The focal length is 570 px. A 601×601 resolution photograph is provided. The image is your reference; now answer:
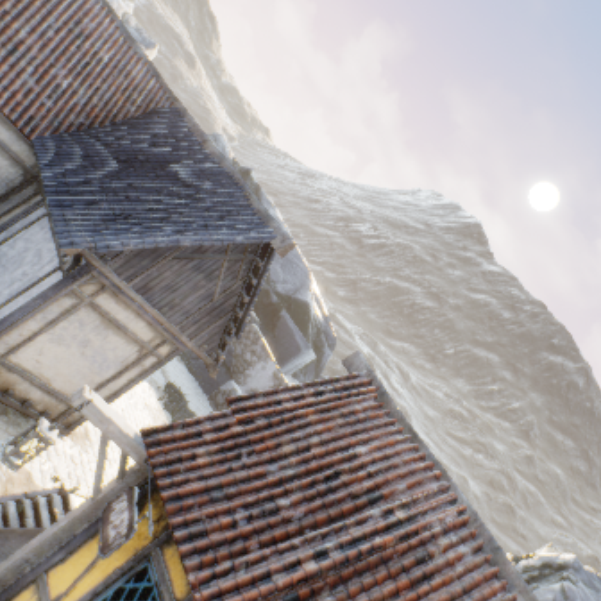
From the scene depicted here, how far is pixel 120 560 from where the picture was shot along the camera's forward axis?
7838 mm

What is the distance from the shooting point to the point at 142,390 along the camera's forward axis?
18.9m

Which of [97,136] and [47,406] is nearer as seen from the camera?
[47,406]

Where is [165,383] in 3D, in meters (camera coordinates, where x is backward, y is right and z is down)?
(-21.30, -4.49, 2.74)

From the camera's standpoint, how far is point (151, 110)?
52.4ft

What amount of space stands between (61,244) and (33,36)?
5.81m

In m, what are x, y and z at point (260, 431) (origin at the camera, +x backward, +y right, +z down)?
(-8.64, -0.50, 1.83)

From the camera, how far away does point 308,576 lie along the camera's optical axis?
6.97 meters

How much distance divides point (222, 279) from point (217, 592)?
6892 millimetres

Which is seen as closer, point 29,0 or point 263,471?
point 263,471

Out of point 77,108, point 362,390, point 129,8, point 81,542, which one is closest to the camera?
point 81,542

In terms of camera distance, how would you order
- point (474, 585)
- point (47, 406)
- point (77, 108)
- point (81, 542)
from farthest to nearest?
point (77, 108), point (47, 406), point (81, 542), point (474, 585)

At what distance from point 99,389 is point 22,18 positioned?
26.3ft

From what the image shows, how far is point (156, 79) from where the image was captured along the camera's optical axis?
1613 centimetres

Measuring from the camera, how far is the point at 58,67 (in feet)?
44.3

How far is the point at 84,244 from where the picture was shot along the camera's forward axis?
1034cm

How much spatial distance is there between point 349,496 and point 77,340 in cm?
648

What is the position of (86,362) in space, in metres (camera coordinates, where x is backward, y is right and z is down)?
(-12.32, -4.09, 1.12)

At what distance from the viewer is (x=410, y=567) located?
747 centimetres

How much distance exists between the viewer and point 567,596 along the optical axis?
1304 cm

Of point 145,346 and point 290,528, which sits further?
point 145,346

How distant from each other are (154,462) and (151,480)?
51cm

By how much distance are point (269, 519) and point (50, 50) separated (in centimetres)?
1139
